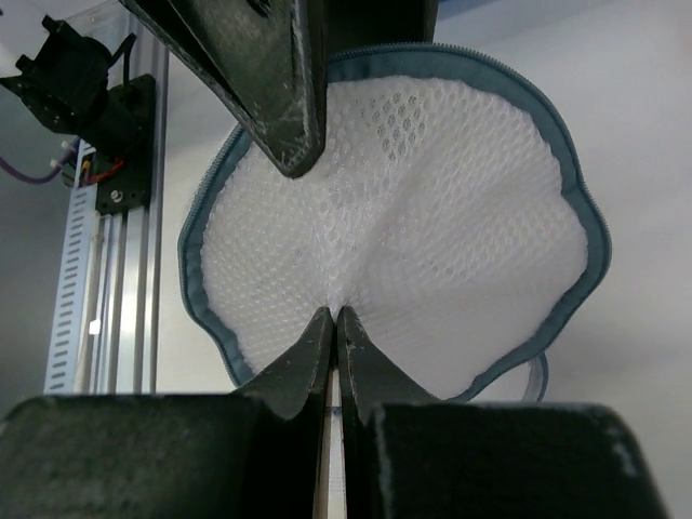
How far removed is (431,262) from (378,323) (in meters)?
0.028

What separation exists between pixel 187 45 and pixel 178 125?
455mm

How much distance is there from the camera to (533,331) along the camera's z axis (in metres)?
0.174

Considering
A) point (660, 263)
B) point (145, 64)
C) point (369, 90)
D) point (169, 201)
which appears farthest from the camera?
point (145, 64)

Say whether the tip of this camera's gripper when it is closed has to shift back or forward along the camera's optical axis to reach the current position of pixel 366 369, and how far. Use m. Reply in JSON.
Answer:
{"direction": "back", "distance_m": 0.055}

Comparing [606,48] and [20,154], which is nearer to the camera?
[606,48]

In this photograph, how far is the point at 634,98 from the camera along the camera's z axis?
0.351m

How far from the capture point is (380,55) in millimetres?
120

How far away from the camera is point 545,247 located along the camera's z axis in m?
0.152

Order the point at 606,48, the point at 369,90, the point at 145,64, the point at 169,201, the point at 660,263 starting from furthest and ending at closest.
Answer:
the point at 145,64 → the point at 169,201 → the point at 606,48 → the point at 660,263 → the point at 369,90

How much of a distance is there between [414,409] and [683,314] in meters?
0.340

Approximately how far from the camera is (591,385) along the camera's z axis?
11.35 inches

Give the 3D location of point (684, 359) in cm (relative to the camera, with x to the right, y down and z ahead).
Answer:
(22.5, 6.4, 27.7)

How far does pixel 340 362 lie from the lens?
0.332 ft

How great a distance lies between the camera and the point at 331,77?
122 mm

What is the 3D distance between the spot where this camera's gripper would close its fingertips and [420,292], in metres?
0.032

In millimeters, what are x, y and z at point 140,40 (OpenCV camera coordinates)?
(-295, -319, 600)

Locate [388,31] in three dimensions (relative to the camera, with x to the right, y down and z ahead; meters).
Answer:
(0.015, -0.083, 0.151)

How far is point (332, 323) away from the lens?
13.1 cm

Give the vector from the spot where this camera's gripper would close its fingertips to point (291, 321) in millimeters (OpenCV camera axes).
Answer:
(-16, 1, 1)

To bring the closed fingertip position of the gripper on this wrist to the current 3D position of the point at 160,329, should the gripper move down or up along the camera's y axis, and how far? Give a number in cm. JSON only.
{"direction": "down", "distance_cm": 4.5}

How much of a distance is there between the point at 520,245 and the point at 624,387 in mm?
203

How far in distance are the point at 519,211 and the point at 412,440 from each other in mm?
132

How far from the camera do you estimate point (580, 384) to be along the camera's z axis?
29.0cm

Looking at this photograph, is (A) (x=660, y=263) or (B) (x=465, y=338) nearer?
(B) (x=465, y=338)

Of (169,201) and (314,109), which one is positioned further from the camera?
(169,201)

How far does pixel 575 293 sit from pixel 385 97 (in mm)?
106
